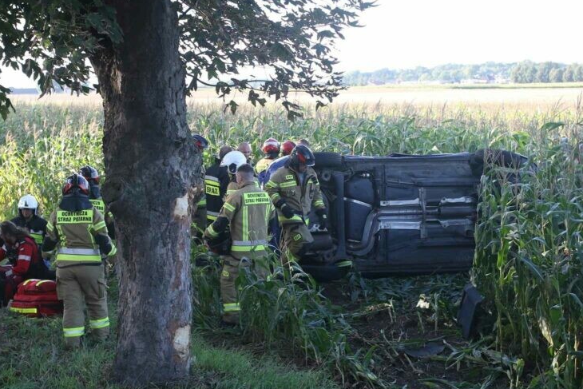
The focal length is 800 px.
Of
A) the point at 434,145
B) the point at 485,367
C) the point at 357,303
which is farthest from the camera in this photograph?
the point at 434,145

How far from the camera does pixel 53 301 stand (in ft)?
28.9

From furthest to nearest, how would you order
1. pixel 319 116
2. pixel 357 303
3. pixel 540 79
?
1. pixel 540 79
2. pixel 319 116
3. pixel 357 303

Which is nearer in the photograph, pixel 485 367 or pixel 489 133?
pixel 485 367

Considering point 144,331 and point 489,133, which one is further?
point 489,133

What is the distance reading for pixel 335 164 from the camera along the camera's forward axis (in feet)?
34.1

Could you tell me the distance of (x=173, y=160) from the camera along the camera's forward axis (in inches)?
234

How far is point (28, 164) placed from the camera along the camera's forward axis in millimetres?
15057

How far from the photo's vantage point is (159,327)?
6.05 m

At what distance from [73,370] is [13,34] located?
2775 mm

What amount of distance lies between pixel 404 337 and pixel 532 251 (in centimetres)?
213

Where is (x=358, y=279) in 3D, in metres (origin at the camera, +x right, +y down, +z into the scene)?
(0.86, 1.10, 10.22)

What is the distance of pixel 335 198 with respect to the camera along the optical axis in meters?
10.3

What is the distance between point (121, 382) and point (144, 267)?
94 centimetres

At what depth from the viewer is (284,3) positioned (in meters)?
5.92

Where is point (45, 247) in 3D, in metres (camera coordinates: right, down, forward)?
(-2.62, 0.56, 8.39)

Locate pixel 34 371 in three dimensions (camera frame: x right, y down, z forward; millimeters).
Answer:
(-2150, 1485, 6568)

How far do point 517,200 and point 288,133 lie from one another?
761 centimetres

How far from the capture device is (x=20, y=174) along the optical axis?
14.9 meters

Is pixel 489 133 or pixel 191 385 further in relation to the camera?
pixel 489 133

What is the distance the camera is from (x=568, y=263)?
6137mm

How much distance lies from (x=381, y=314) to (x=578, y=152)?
9.71 ft

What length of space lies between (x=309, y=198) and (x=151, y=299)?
447 cm
